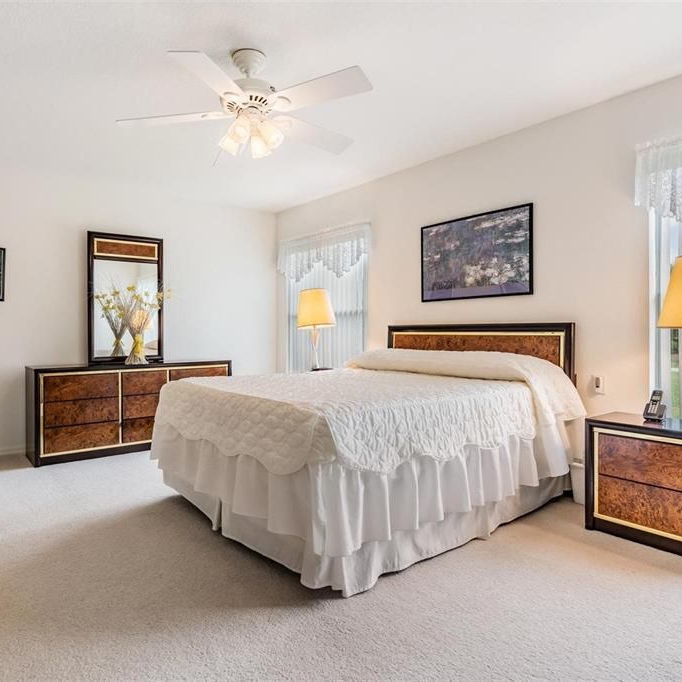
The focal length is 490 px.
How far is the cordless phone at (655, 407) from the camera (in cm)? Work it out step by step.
Edge pixels: (654, 389), (654, 422)
Real size across the line of sight ≈ 17.2 cm
Size in pixels = 422 - 389 = 33 px
Distance from the camera = focal length · real size / size in pixels = 490 · 17.2 / 33 = 255.4 cm
